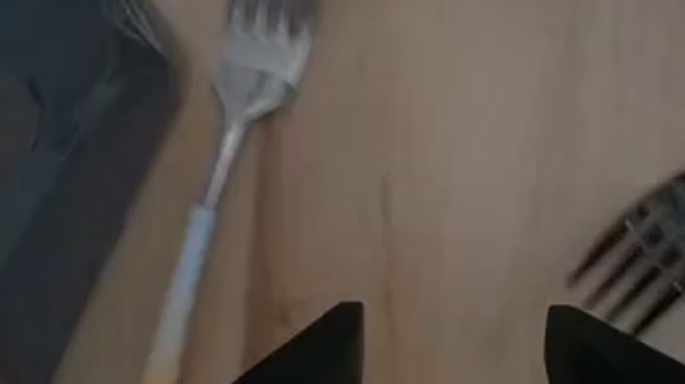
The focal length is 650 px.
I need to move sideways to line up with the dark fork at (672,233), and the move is 2in to the right.
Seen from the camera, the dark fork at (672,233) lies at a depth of 6in.
